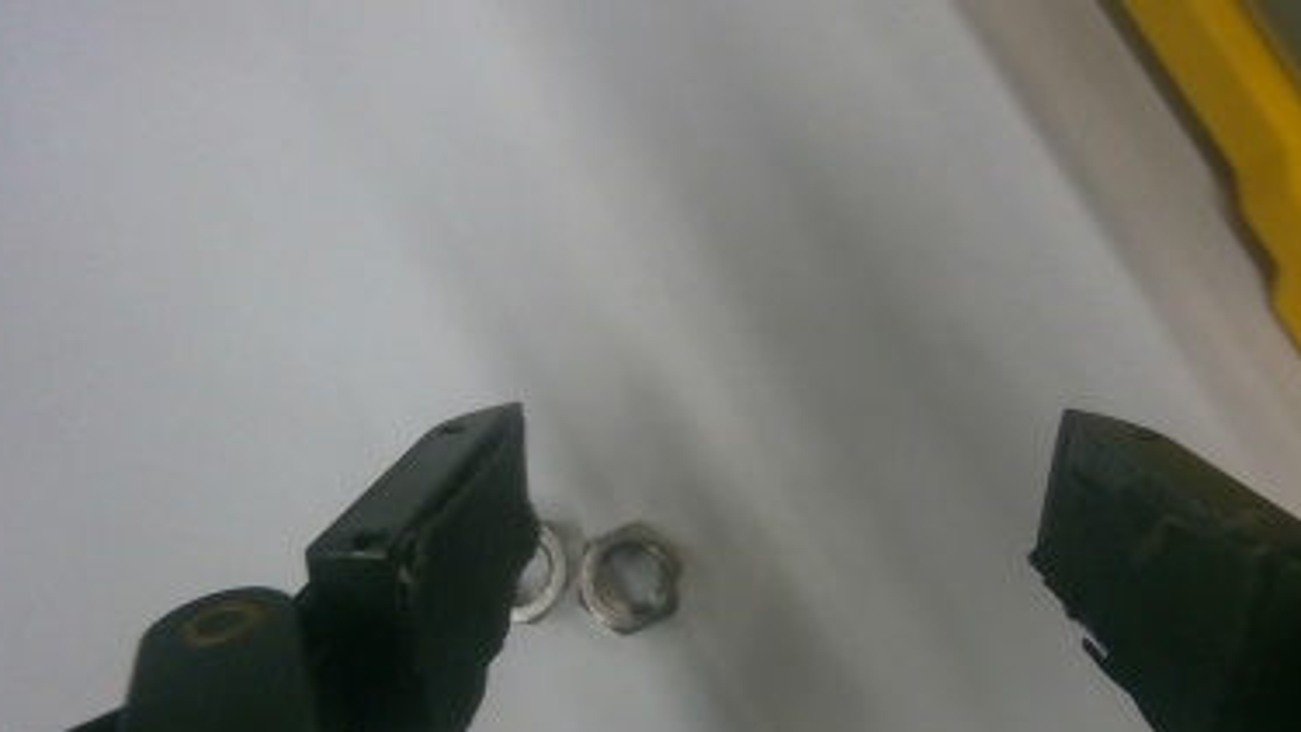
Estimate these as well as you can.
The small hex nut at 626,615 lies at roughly 0.16 m from the camera.
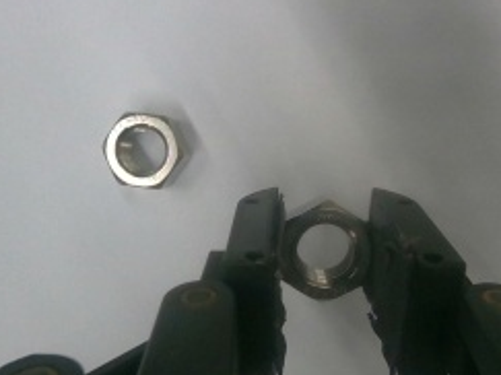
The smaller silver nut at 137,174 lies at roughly 0.13 m from the camera.
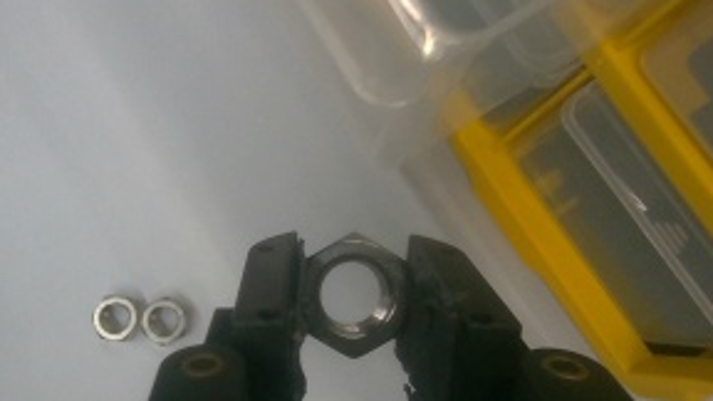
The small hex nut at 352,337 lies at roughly 0.09 m from the camera.
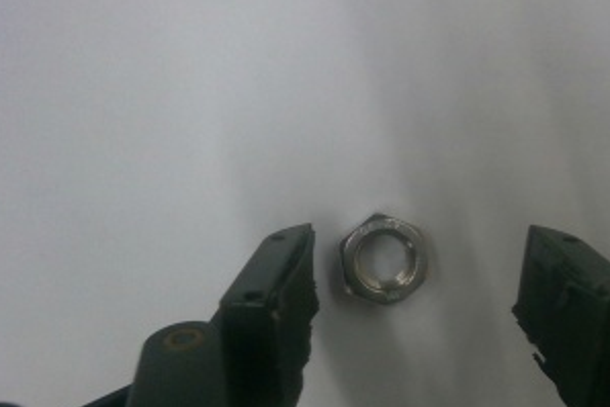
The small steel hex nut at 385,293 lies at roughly 0.11 m from the camera.
